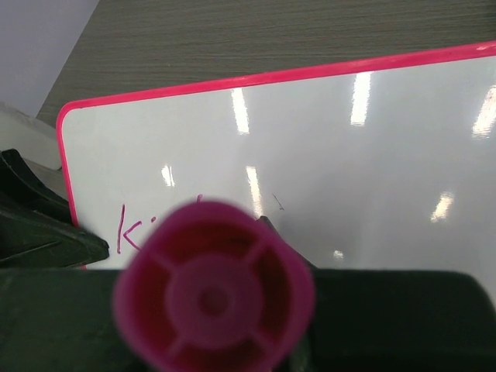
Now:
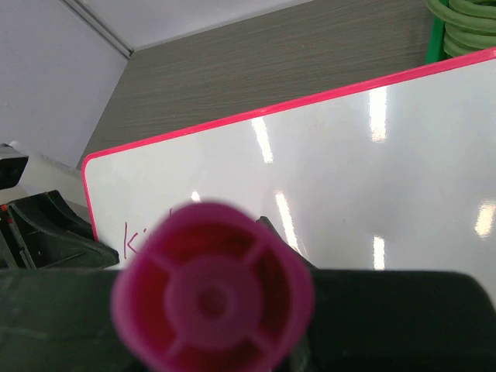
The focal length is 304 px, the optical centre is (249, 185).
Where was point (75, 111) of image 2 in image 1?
[35, 46]
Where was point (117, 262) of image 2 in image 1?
[106, 256]
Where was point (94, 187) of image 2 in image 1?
[73, 151]
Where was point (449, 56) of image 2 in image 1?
out of view
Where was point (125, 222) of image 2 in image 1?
[121, 205]
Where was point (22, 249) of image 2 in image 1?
out of view
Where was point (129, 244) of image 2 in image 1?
[127, 236]
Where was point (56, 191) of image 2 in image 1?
[15, 151]
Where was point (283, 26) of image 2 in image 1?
out of view
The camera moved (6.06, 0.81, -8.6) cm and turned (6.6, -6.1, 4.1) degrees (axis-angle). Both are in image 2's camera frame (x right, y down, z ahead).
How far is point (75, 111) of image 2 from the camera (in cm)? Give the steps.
Match in image 1: (35, 46)
Lens distortion: small
With the camera's turn undone = (35, 46) rotated by (-6.6, 6.1, -4.1) degrees = (80, 106)
Disparity in x = 80 − 75 = 5 px, too small to triangulate
Depth ≈ 75.8 cm
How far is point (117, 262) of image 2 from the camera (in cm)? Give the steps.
Match in image 1: (106, 256)
Lens distortion: small
With the camera's turn undone = (106, 256) rotated by (-6.6, 6.1, -4.1) degrees = (146, 299)
Disparity in y = 299 − 262 = 37 px
Pixels from centre = 299 − 185 = 114 px
Depth = (focal length × move down − pixels from centre × move ahead) / disparity = (304 × 0.81 − 114 × (-8.6)) / 37 = (246.24 − (-980.4)) / 37 = 1226.64 / 37 = 33.2 cm
